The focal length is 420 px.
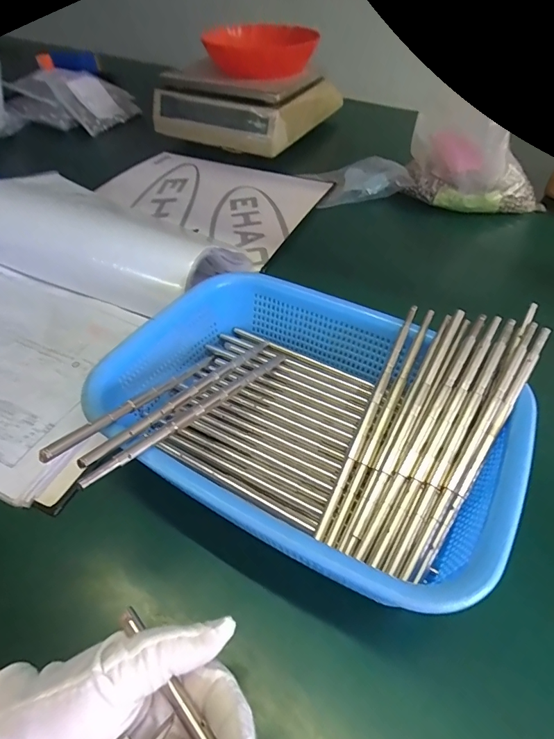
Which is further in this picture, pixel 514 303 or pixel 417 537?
pixel 514 303

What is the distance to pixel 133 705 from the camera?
0.18 m

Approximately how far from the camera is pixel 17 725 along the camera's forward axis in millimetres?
172

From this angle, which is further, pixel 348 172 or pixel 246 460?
pixel 348 172

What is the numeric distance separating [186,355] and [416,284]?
1.475ft

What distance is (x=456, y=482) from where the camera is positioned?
0.906ft

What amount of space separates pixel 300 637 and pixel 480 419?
192 mm

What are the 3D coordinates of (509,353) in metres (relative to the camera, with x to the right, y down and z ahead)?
(0.169, -0.011, 0.308)

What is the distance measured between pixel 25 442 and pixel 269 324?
23.7cm

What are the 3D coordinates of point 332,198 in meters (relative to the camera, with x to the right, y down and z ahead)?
(0.086, -0.268, 0.663)

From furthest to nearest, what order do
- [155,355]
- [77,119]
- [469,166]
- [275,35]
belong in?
[77,119] > [275,35] > [469,166] > [155,355]

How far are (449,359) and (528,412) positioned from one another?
0.06 meters

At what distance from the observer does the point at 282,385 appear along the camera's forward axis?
382 millimetres

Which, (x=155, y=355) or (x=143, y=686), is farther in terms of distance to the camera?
(x=155, y=355)

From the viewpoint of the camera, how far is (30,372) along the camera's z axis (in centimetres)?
38.3

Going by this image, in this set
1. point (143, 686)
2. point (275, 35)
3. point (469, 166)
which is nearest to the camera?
point (143, 686)

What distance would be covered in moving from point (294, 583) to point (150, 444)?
0.14 m

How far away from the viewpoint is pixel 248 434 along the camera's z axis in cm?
34.3

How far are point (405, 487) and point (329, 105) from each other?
0.83 meters

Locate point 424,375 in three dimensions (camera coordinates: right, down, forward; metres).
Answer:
(0.110, 0.004, 0.317)

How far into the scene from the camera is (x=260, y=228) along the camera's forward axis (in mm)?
600

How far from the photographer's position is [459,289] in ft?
2.27

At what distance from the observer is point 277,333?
1.425ft
